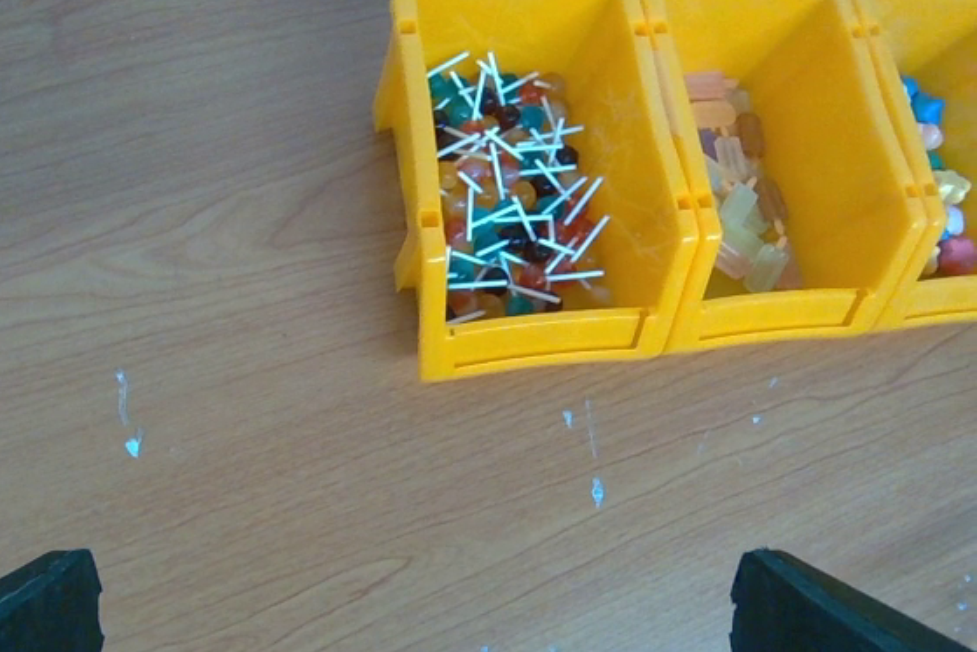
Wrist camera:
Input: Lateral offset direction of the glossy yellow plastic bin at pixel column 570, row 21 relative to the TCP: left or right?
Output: Right.
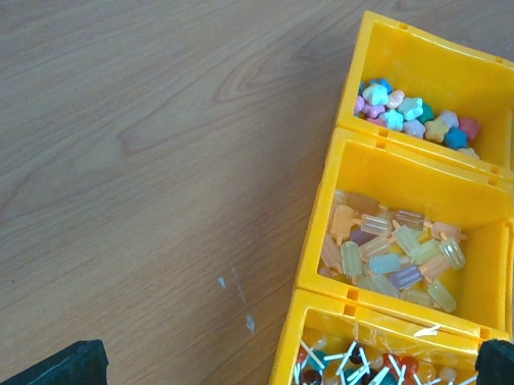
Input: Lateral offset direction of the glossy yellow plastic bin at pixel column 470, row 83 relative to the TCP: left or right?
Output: Right.
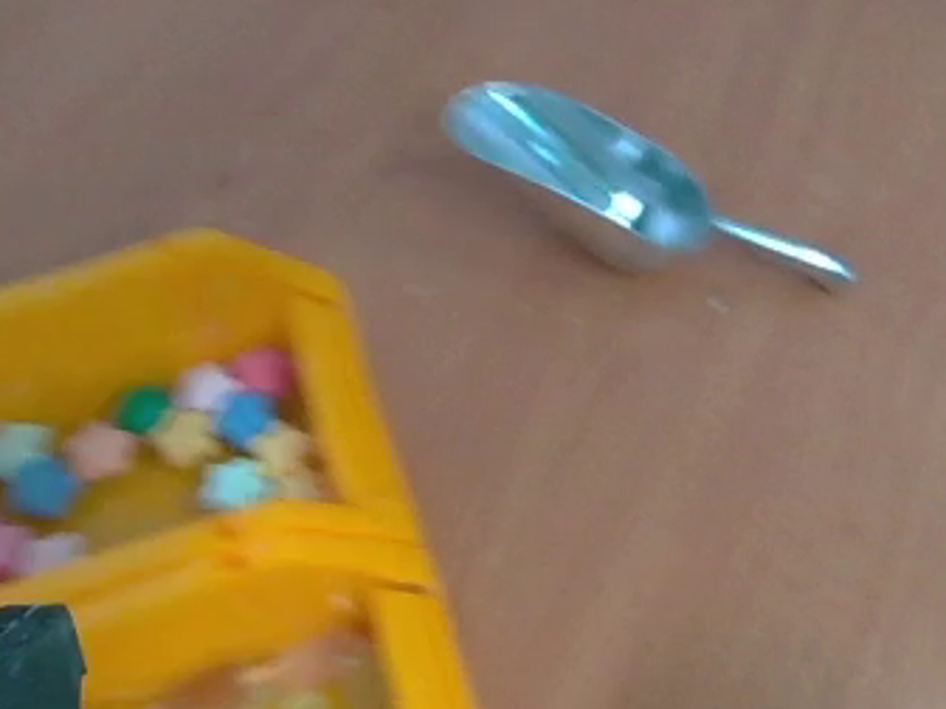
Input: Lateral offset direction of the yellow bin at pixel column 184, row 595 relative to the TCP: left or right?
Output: Left.
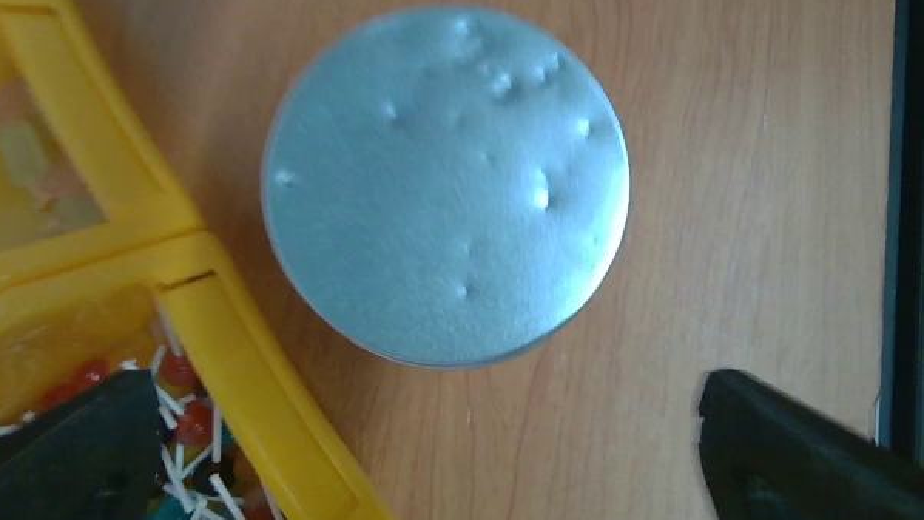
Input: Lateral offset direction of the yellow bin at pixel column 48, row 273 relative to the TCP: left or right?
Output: Left.
